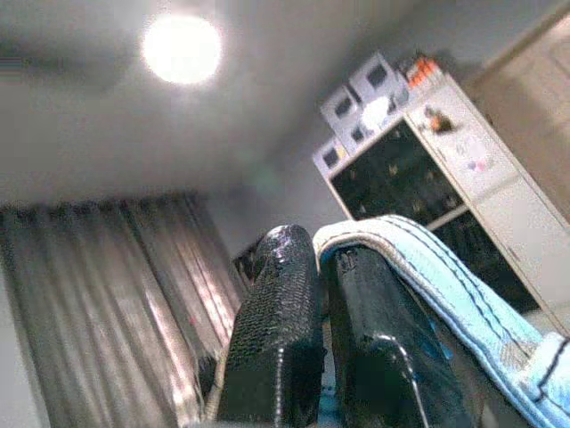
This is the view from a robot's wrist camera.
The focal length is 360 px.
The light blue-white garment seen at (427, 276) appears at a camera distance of 8.0 centimeters.
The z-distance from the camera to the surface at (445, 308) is 7.8 centimeters.
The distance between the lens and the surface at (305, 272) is 7.4 centimeters.
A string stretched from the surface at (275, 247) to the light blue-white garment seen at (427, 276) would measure 3.4 centimeters.
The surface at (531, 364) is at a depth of 7.6 centimeters.
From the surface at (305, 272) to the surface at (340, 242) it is 1.6 centimeters.
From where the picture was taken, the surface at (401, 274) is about 7.8 centimeters away.
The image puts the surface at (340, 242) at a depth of 8.6 centimeters.
